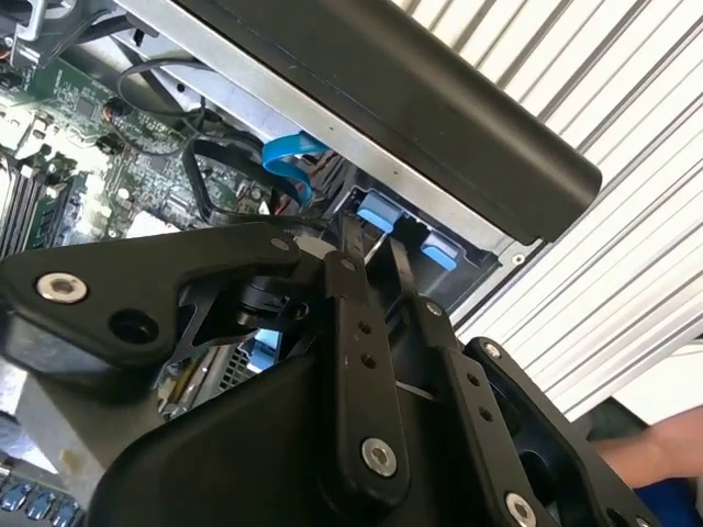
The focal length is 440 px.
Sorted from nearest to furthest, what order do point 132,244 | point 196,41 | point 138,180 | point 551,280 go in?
point 132,244 → point 196,41 → point 138,180 → point 551,280

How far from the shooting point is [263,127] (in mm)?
225

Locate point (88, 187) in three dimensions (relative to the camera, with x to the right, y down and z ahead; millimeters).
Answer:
(-203, -58, 335)

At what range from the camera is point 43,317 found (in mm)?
62

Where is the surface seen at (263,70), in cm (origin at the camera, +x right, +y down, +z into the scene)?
(-2.9, -6.4, 14.5)

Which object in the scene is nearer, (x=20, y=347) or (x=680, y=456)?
(x=20, y=347)

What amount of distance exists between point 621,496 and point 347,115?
12.9cm

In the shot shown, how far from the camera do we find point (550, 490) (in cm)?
9.1

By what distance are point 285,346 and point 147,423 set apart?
4.6cm

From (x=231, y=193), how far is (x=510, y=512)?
0.986 feet

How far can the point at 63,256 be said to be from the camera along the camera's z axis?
73mm

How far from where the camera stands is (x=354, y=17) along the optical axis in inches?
5.39

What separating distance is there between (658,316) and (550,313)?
9.2 cm

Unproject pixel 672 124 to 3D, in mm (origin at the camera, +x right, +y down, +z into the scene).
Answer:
(219, -93, 293)

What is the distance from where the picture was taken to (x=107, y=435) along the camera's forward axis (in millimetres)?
63

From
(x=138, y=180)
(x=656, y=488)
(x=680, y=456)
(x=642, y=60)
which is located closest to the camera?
(x=642, y=60)

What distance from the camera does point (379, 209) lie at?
181mm

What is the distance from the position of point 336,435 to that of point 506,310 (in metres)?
0.349

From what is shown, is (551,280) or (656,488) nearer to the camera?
(551,280)

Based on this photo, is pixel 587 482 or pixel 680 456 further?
pixel 680 456

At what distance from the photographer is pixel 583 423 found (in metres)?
0.671

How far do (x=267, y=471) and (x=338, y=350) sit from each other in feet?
0.087

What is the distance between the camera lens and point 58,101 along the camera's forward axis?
30.5 centimetres
